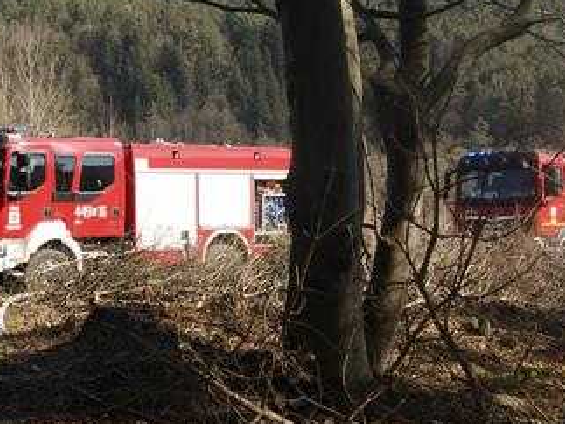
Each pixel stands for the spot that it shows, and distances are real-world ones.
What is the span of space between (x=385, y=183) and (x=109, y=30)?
165 feet

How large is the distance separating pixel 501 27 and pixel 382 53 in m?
0.93

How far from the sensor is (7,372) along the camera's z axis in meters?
9.93

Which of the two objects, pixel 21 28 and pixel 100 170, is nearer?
pixel 100 170

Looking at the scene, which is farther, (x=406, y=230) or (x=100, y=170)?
(x=100, y=170)

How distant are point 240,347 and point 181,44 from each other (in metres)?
44.0

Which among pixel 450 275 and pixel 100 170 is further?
pixel 100 170

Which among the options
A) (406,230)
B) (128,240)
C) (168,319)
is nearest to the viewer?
(406,230)

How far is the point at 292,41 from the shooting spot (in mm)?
7126

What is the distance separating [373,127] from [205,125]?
37.0 m

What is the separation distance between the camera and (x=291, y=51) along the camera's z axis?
713 cm

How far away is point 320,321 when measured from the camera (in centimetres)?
696

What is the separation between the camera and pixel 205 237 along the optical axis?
21.9 metres

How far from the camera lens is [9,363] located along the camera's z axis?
34.2ft

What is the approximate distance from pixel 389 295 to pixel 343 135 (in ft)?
3.92

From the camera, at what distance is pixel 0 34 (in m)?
50.8

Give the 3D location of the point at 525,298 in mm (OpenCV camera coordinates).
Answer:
(2319, 821, 11527)

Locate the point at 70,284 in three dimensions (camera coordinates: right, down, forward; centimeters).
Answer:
(-255, 87, 1457)

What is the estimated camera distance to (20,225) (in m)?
18.5

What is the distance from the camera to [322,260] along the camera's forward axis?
22.9ft

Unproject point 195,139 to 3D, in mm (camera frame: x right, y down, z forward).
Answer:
(-3071, -2557, 42110)

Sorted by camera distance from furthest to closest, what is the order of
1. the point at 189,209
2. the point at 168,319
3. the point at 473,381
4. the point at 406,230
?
the point at 189,209, the point at 168,319, the point at 406,230, the point at 473,381

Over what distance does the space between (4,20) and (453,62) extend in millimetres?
46863
